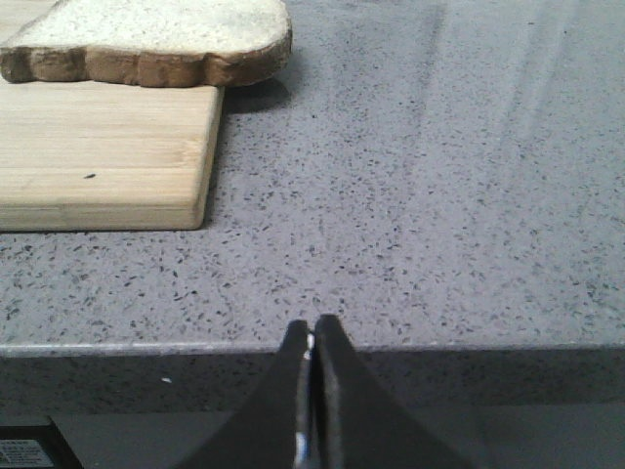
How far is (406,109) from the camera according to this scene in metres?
0.274

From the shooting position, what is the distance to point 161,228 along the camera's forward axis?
188 mm

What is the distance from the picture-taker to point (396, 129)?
0.840ft

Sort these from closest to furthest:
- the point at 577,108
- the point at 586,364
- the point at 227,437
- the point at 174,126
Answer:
the point at 227,437, the point at 586,364, the point at 174,126, the point at 577,108

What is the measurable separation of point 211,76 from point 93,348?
148mm

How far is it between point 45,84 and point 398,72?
20.4 cm

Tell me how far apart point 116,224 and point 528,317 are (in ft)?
0.500

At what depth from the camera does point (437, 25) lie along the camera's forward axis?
1.255 feet

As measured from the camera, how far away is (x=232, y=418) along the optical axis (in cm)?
7.4

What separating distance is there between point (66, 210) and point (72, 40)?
0.112 metres

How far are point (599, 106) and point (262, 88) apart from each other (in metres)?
0.198

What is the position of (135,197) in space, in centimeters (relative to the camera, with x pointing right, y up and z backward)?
(-6.5, 0.9, -18.1)

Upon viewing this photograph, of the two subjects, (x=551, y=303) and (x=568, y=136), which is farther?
(x=568, y=136)

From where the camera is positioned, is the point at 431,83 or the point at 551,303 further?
the point at 431,83

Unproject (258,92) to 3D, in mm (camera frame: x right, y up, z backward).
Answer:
(-30, 77, -282)

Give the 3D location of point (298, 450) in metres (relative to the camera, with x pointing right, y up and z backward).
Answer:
(-0.001, -0.030, -0.064)

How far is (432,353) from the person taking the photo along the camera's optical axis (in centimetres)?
15.2

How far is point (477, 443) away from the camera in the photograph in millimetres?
173

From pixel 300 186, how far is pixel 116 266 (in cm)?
8.3

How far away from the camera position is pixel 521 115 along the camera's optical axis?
27.3cm

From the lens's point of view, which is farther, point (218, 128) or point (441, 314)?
point (218, 128)

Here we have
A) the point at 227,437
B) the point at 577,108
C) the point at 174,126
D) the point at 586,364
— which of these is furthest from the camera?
the point at 577,108

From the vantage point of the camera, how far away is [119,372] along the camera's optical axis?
149mm
